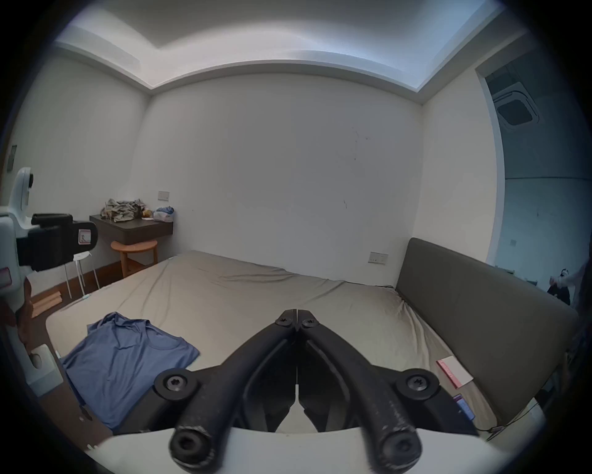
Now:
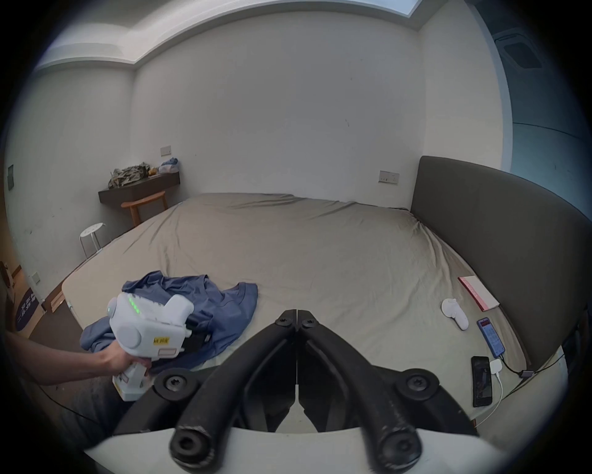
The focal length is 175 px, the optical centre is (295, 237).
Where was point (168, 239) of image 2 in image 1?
[162, 309]
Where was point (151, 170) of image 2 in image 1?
[145, 211]
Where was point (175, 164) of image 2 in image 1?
[171, 213]
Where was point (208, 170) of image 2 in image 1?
[203, 229]
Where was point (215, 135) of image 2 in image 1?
[215, 194]
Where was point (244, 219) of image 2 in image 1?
[239, 297]
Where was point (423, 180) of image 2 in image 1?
[410, 262]
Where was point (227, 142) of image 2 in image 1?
[225, 205]
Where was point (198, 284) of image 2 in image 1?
hidden
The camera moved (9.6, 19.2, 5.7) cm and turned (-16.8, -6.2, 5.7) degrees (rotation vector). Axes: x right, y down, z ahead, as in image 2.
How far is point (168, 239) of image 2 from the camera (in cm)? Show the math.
Match in image 1: (162, 309)
Lens distortion: too large to triangulate
Estimated depth: about 74.0 cm
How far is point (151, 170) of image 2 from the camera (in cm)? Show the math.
Match in image 1: (145, 211)
Lens distortion: too large to triangulate
Estimated depth: about 142.9 cm
